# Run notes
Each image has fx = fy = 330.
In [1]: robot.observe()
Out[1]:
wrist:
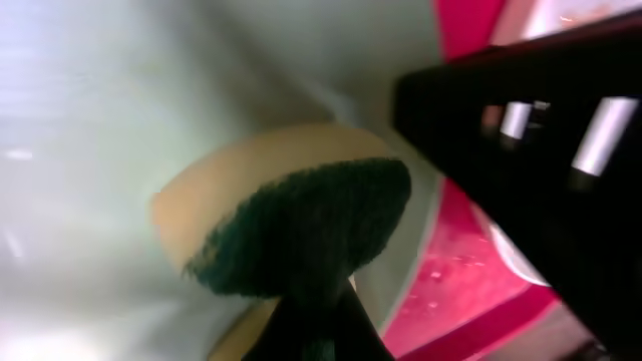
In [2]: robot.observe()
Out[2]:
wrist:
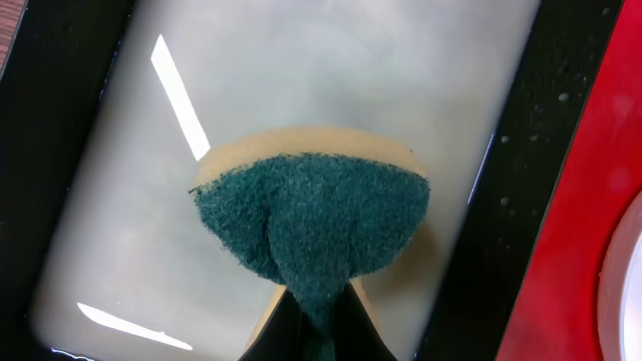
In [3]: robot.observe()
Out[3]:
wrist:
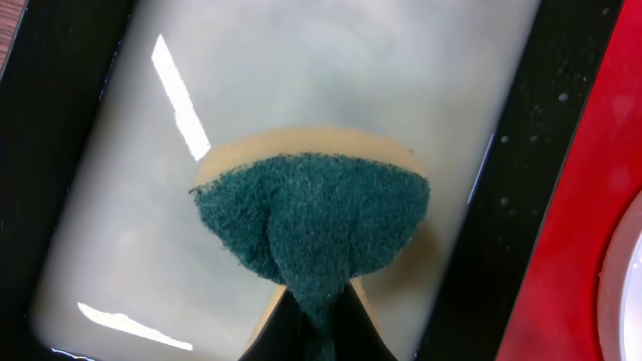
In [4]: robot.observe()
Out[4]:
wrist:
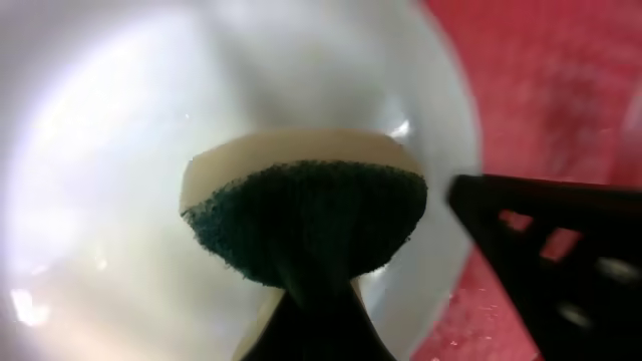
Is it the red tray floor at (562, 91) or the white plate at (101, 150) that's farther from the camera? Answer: The red tray floor
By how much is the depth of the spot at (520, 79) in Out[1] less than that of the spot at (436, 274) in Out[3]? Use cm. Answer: 9.3 cm
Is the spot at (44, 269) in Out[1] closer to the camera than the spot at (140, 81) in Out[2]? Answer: Yes
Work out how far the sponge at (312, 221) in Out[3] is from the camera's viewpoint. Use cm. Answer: Around 7.6 cm
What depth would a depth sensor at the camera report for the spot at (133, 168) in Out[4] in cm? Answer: Around 10.3 cm
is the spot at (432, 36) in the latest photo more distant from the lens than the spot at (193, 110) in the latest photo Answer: Yes
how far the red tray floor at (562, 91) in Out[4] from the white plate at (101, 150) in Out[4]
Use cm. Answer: Around 23.1 cm
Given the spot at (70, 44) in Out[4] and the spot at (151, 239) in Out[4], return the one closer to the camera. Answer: The spot at (70, 44) in Out[4]
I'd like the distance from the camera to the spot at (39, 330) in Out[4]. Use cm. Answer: Around 10.4 cm
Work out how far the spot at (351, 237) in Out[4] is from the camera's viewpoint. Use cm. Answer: Around 7.8 cm
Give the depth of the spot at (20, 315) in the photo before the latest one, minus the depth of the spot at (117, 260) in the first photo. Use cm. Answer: 5.9 cm
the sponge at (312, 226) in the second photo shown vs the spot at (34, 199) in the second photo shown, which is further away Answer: The spot at (34, 199) in the second photo shown
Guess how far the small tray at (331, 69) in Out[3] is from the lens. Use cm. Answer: Around 14.7 cm
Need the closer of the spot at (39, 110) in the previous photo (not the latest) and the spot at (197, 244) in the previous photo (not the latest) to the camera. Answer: The spot at (39, 110) in the previous photo (not the latest)
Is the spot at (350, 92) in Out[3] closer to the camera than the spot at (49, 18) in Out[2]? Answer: No
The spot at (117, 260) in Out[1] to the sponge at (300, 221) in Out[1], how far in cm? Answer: Around 4.6 cm
